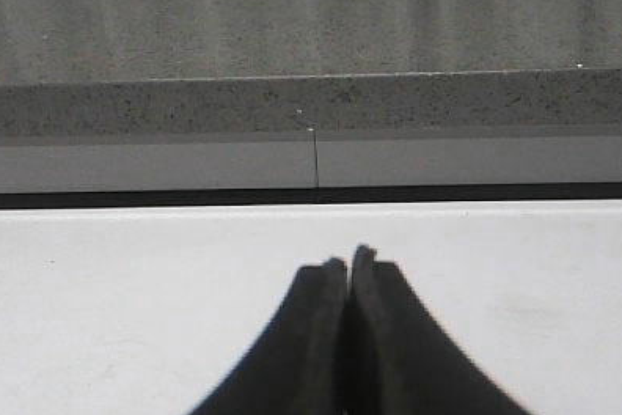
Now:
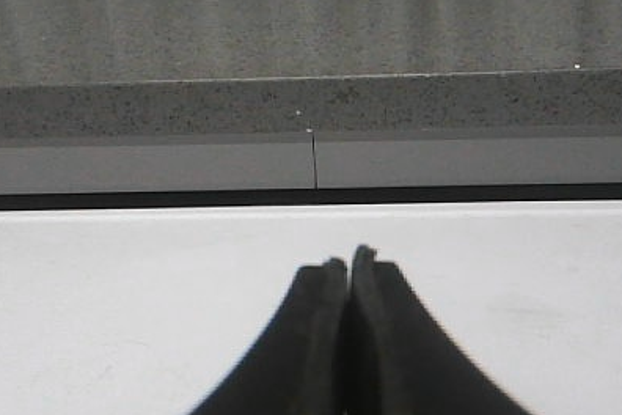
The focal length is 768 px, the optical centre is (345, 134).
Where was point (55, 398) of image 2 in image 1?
[56, 398]
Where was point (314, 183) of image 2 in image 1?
[315, 182]
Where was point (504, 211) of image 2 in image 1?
[506, 210]
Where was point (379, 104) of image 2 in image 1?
[380, 103]
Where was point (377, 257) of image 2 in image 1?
[377, 256]
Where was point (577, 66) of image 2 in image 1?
[579, 65]
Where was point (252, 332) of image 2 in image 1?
[253, 331]
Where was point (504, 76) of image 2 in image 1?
[506, 75]
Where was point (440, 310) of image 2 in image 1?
[442, 310]
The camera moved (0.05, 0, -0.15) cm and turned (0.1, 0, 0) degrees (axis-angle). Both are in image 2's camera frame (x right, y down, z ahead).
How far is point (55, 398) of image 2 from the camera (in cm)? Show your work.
Same point in image 1: (56, 398)
Lens distortion: small
With the camera's turn undone = (56, 398) rotated by (-0.1, 0, 0) degrees = (56, 399)
Shift in x = 56 - 55 = 1 px, too small to triangulate
Depth by eye ≈ 38.0 cm
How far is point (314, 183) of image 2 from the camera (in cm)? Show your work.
Same point in image 1: (315, 182)
Lens distortion: small
With the camera's turn undone = (315, 182) rotated by (-0.1, 0, 0) degrees = (315, 183)
Shift in x = 315 - 314 = 1 px, too small to triangulate
Depth by eye ≈ 55.4 cm
